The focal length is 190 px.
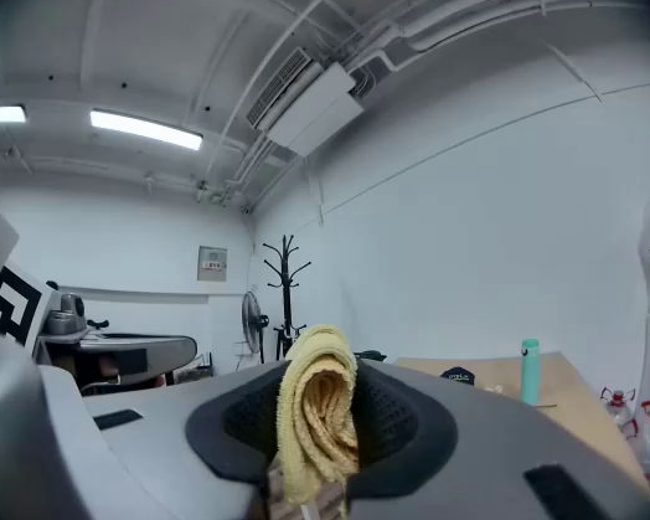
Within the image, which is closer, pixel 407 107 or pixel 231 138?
pixel 407 107

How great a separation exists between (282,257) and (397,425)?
1527 mm

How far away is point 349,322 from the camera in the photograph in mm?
1689

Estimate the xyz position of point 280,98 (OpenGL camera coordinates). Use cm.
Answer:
(-41.7, 156.1, -147.4)

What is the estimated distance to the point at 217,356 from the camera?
2672mm

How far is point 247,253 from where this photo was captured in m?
3.447

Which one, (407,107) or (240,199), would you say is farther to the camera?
(240,199)

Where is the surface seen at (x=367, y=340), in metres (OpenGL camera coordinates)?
(0.370, -0.693, -1.522)

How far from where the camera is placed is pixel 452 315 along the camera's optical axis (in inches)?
42.59

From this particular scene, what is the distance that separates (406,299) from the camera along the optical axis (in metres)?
1.335

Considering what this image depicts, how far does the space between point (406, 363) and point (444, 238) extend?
879 mm

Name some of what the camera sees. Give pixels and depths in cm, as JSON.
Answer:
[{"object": "cloth", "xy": [316, 427], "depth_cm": 7.9}]

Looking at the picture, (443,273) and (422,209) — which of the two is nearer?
(443,273)

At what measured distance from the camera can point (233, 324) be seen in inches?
118.18

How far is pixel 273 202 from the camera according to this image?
3.093 metres

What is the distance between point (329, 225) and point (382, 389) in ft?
6.620

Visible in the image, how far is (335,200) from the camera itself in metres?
2.021

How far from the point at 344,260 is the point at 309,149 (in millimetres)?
1437
